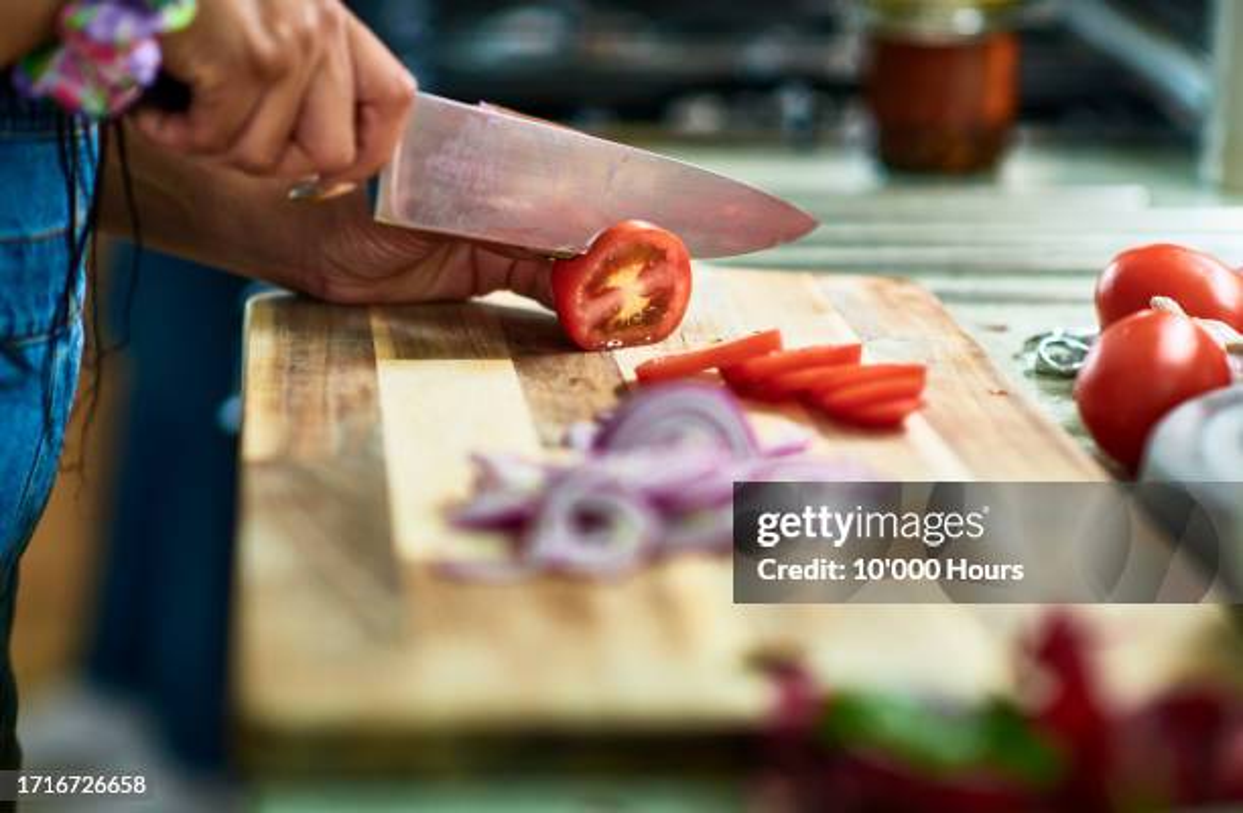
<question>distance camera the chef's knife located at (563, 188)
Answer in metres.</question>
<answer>~1.455 metres</answer>
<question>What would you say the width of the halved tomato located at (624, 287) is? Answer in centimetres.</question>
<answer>~6.7 centimetres</answer>
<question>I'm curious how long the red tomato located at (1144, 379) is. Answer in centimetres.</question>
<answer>~6.4 centimetres</answer>
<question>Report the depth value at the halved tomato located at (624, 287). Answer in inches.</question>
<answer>~56.8 inches</answer>
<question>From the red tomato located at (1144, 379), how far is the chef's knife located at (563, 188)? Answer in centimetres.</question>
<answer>~31.1 centimetres</answer>
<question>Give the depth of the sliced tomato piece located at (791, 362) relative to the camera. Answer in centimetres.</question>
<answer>~136.0 centimetres</answer>
